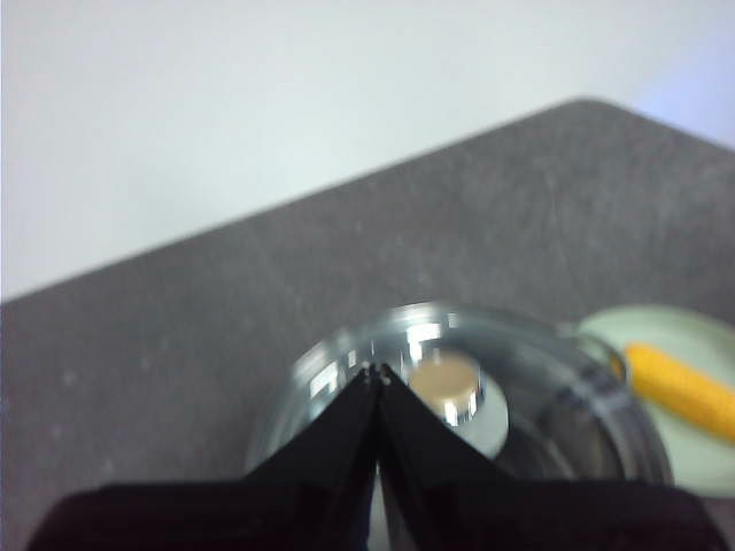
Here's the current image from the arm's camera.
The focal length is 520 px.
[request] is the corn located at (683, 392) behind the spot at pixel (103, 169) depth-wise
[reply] no
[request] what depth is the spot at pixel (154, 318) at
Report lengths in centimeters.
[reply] 65 centimeters
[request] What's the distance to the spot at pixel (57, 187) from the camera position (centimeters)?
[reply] 65 centimeters
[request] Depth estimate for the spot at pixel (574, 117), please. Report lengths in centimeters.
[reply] 97 centimeters
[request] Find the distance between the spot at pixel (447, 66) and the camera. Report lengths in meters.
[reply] 0.84 meters
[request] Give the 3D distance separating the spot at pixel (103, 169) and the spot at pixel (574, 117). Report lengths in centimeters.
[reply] 79 centimeters
